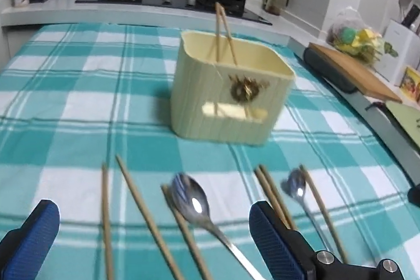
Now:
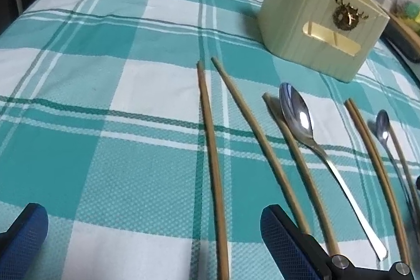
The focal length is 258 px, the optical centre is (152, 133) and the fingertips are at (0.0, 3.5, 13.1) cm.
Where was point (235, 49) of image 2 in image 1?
[141, 141]
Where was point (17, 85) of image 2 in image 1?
out of view
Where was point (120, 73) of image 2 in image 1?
[38, 182]
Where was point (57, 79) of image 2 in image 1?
out of view
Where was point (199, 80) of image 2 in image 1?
[102, 182]
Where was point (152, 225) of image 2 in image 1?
out of view
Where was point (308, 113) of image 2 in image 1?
[203, 196]
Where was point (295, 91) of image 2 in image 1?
[189, 178]
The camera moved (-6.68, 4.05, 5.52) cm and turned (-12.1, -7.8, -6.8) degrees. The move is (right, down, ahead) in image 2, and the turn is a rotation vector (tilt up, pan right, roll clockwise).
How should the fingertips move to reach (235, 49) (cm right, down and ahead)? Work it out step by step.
Same point in image 1: (141, 141)
Lens distortion: too large to triangulate
Depth by eye: about 29.9 cm
Right of the camera: about 10.4 cm
Down from the camera: about -10.5 cm
Offset = (right, down, depth) - fingertips = (10.4, -10.5, 29.9) - (0.0, 3.5, 13.1) = (10.4, -14.0, 16.8) cm
Between the fingers? no
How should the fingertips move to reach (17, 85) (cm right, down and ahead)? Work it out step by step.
Same point in image 1: out of view, so can't triangulate
Depth by eye: about 22.6 cm
Right of the camera: about -13.3 cm
Down from the camera: about -4.7 cm
Offset = (right, down, depth) - fingertips = (-13.3, -4.7, 22.6) - (0.0, 3.5, 13.1) = (-13.3, -8.2, 9.5) cm
Between the fingers? no
